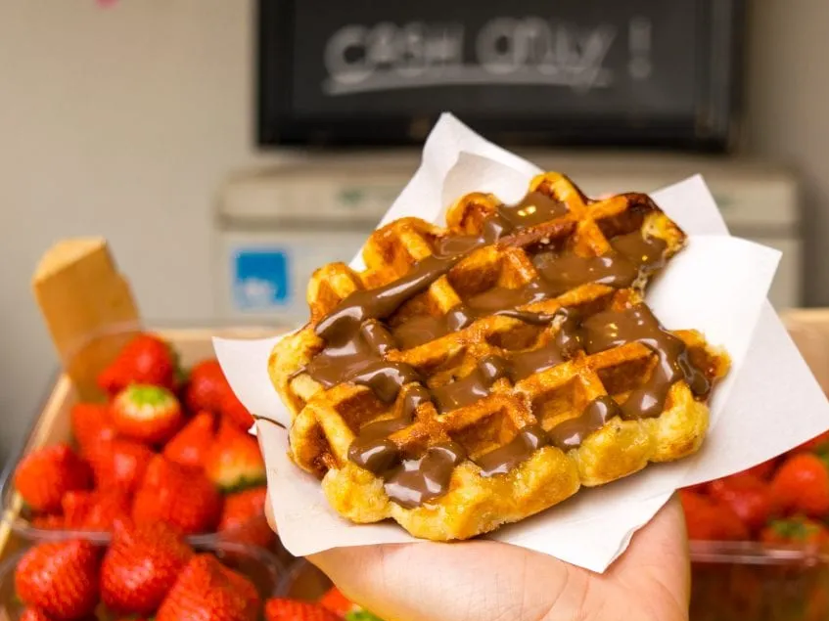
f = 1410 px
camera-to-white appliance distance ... 84 cm
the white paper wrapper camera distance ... 52 cm
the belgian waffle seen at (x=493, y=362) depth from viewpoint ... 47 cm
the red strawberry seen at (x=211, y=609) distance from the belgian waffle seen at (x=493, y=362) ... 13 cm
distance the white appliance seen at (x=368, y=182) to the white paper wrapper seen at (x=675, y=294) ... 36 cm
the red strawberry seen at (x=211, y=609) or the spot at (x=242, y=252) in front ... The red strawberry seen at (x=211, y=609)
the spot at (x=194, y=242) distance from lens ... 99 cm
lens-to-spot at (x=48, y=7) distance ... 93 cm
